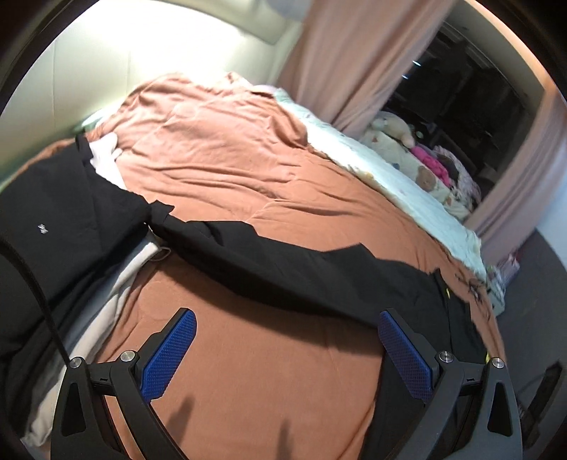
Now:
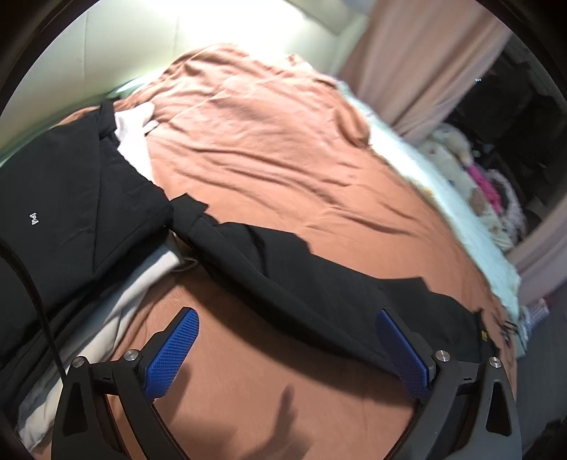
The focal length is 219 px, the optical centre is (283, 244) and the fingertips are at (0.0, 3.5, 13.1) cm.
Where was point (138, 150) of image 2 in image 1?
[112, 174]
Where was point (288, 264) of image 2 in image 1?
[242, 246]
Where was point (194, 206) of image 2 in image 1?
[164, 209]
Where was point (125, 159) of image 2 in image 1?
[107, 180]
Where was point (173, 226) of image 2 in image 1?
[151, 222]
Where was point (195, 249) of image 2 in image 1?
[170, 239]
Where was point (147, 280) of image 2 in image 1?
[136, 265]
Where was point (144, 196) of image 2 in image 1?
[130, 202]
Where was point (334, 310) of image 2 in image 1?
[285, 277]
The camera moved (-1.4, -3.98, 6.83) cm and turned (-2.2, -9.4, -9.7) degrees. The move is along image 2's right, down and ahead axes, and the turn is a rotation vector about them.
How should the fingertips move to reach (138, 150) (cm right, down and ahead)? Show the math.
Match in image 1: (112, 174)
Lens distortion: too large to triangulate
Depth: about 21.6 cm
Right of the camera: about -18.9 cm
Down from the camera: about -12.2 cm
From the fingertips = (right, down, depth) - fingertips = (-18.9, -12.2, 21.6) - (0.0, 3.5, 13.1) = (-18.9, -15.7, 8.5) cm
Between the fingers? no
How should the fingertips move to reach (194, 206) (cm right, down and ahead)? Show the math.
Match in image 1: (164, 209)
Lens distortion: too large to triangulate
Depth: about 18.0 cm
Right of the camera: about -7.9 cm
Down from the camera: about -3.4 cm
From the fingertips = (right, down, depth) - fingertips = (-7.9, -3.4, 18.0) - (0.0, 3.5, 13.1) = (-7.9, -6.9, 4.9) cm
Between the fingers? no
